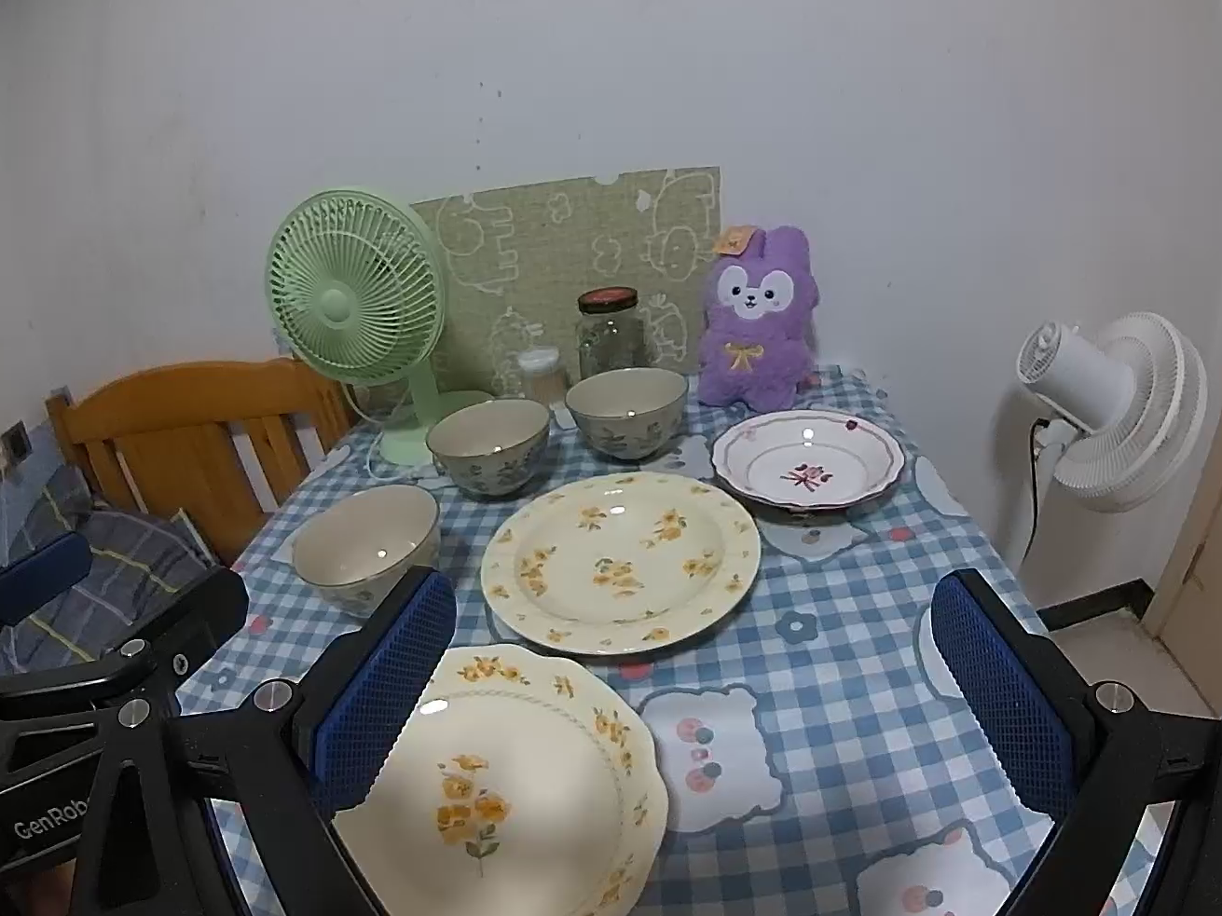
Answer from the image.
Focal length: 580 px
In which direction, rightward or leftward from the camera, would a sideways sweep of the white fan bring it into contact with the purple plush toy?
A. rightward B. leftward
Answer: B
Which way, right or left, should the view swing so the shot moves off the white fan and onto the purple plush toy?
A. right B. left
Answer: B
